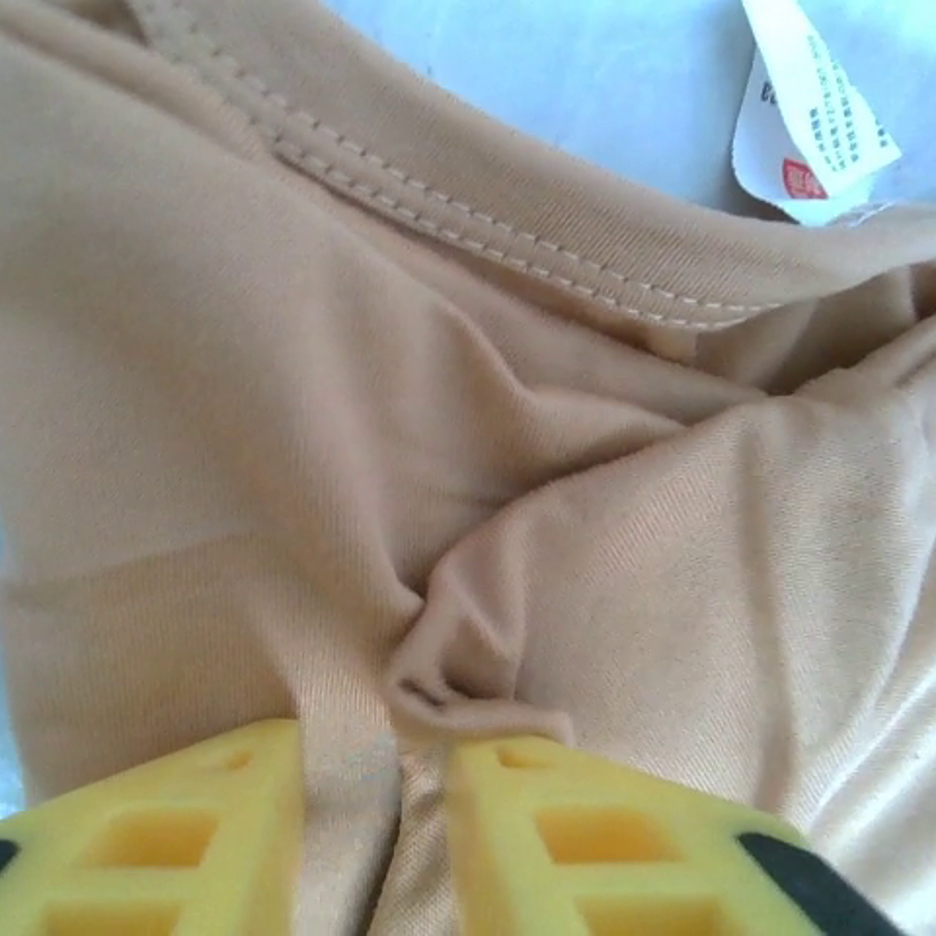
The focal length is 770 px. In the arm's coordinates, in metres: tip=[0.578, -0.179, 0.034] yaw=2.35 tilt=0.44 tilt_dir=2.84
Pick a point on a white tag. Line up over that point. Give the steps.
White tag: pixel (808, 117)
Going straight down, the gripper lands at: (373, 760)
Error right in the picture ≈ 0.061 m
Error up in the picture ≈ 0.076 m
Picture right, in the arm's axes = (cos(yaw), sin(yaw)) = (cos(2.35), sin(2.35)) = (-0.703, 0.711)
Picture up, in the arm's axes = (-sin(yaw), cos(yaw)) = (-0.711, -0.703)
Move = error right × picture right + error up × picture up = 0.061 × (-0.703, 0.711) + 0.076 × (-0.711, -0.703) = (-0.097, -0.010) m
Goal = tip + move = (0.578, -0.179) + (-0.097, -0.010) = (0.481, -0.189) m
Distance to move = √((-0.097)² + (-0.010)²) = 0.098 m
Lined up to begin with (within 0.02 m)? 0.098 ≥ 0.02, so no
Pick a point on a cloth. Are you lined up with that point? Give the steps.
Cloth: pixel (340, 449)
Going straight down, the gripper lands at: (373, 760)
Error right in the picture ≈ -0.005 m
Error up in the picture ≈ 0.040 m
Picture right, in the arm's axes = (cos(yaw), sin(yaw)) = (cos(2.35), sin(2.35)) = (-0.703, 0.711)
Picture up, in the arm's axes = (-sin(yaw), cos(yaw)) = (-0.711, -0.703)
Move = error right × picture right + error up × picture up = -0.005 × (-0.703, 0.711) + 0.040 × (-0.711, -0.703) = (-0.025, -0.032) m
Goal = tip + move = (0.578, -0.179) + (-0.025, -0.032) = (0.553, -0.211) m
Distance to move = √((-0.025)² + (-0.032)²) = 0.041 m
Lined up (within 0.02 m)? 0.041 ≥ 0.02, so no
